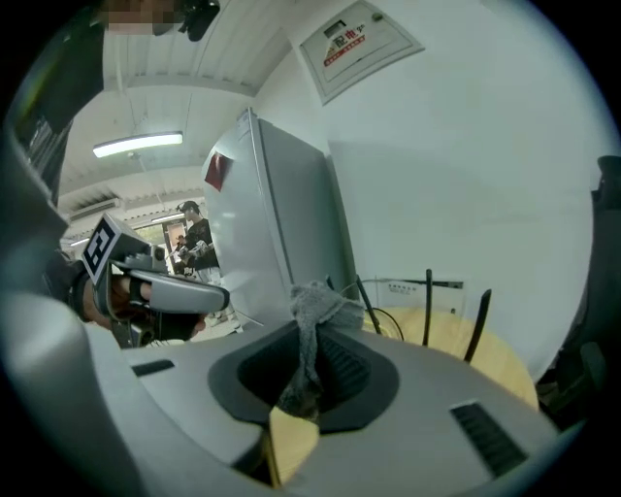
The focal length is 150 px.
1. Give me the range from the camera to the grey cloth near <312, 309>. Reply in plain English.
The grey cloth near <312, 309> has a depth from the camera of 9.9 cm.
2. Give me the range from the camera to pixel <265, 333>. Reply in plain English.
Pixel <265, 333> has a depth from the camera of 7.8 cm.
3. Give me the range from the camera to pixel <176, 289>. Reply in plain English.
Pixel <176, 289> has a depth from the camera of 11.0 cm.
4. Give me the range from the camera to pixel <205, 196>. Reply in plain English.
Pixel <205, 196> has a depth from the camera of 69.2 cm.
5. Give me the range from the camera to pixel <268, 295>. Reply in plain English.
Pixel <268, 295> has a depth from the camera of 52.0 cm.
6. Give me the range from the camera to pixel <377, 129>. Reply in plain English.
Pixel <377, 129> has a depth from the camera of 40.9 cm.
